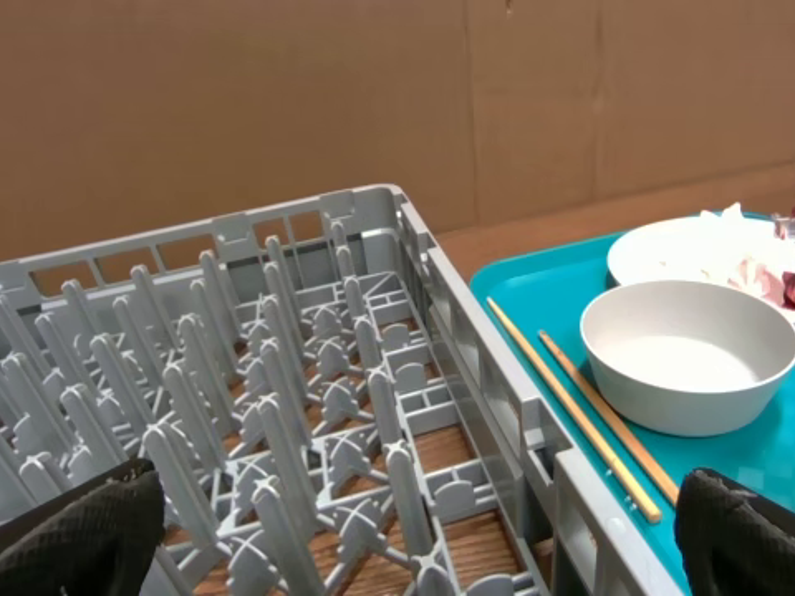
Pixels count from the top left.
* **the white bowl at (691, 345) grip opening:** 11.1 centimeters
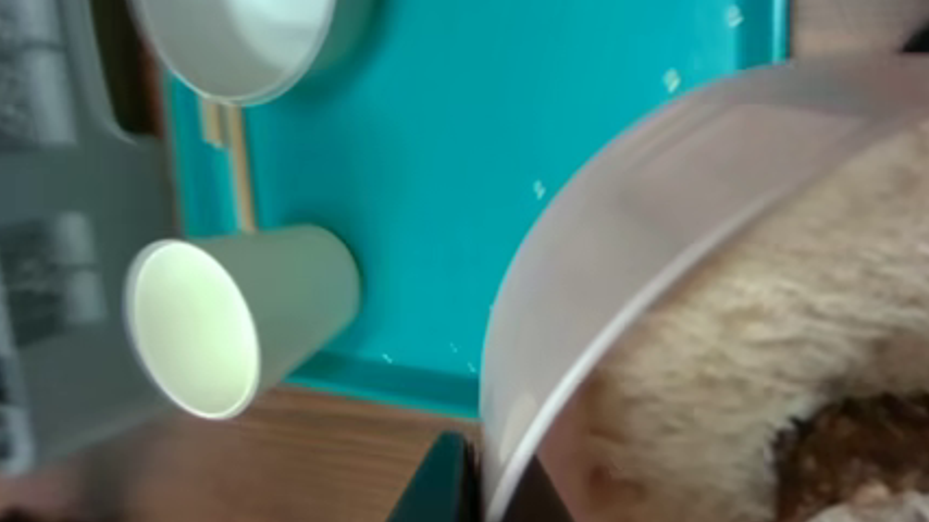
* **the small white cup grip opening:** 6.9 centimeters
